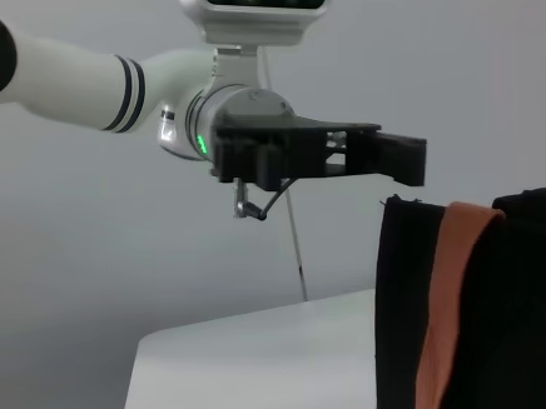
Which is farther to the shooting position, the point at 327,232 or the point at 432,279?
the point at 327,232

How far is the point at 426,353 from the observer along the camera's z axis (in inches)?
13.70

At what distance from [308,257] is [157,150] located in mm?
213

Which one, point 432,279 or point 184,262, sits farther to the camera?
point 184,262

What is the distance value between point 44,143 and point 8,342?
23.6 centimetres

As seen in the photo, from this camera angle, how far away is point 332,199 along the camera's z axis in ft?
2.86

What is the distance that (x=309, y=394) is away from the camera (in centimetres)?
64.1

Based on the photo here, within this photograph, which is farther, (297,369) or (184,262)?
(184,262)

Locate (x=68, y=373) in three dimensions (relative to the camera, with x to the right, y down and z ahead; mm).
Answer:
(-239, 197, 882)

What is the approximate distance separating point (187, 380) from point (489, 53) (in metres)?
0.48

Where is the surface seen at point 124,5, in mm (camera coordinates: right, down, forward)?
(-158, -212, 803)

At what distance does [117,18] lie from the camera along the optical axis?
0.81 metres

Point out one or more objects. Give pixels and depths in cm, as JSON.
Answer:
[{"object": "bag", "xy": [537, 369], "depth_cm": 29.7}]

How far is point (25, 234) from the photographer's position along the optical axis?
0.85 metres

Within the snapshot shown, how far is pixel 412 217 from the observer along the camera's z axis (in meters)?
0.35

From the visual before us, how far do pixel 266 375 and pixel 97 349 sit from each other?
27.3 cm

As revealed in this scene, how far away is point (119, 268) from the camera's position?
2.831ft

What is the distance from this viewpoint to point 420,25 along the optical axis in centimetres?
84.1
